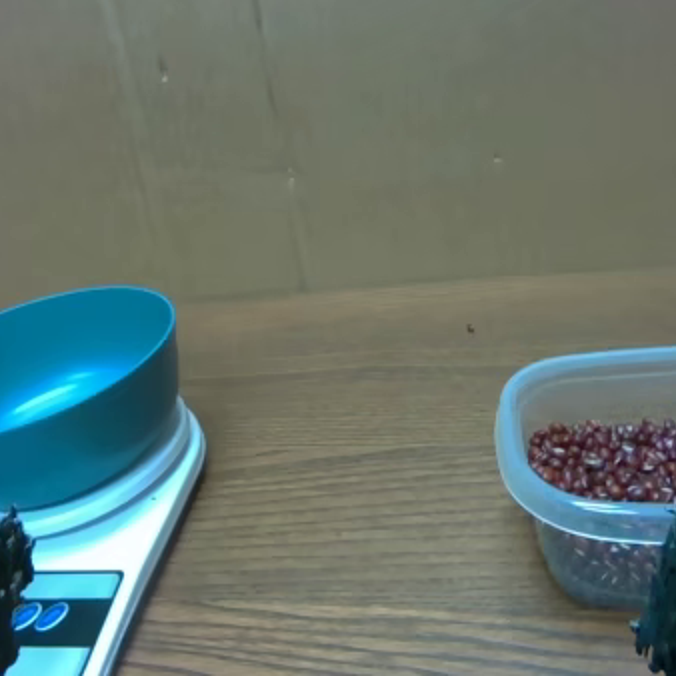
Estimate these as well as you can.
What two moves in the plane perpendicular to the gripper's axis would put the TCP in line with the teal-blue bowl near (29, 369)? left by 215 mm, down by 143 mm
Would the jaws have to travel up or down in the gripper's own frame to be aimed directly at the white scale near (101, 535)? down
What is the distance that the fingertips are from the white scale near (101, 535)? 291 mm
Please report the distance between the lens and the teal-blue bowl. 433 mm
